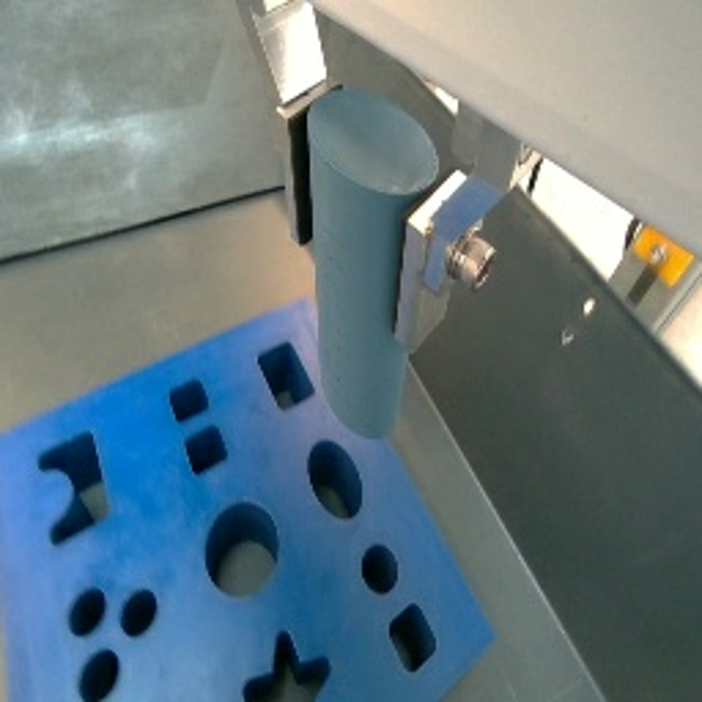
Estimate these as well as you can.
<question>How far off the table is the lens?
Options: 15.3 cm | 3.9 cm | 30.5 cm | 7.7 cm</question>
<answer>30.5 cm</answer>
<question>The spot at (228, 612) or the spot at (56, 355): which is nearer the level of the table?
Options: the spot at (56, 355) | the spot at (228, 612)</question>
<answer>the spot at (56, 355)</answer>
